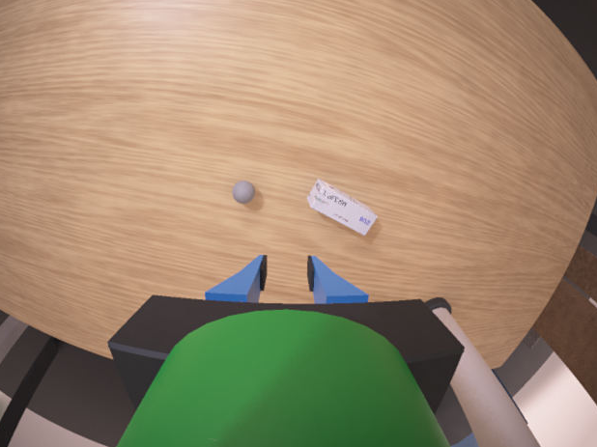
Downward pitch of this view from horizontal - 65°
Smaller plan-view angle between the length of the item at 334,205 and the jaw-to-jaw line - 28°
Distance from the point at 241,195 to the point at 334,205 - 114 mm
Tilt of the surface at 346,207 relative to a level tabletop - 1°
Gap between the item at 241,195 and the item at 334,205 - 69 mm
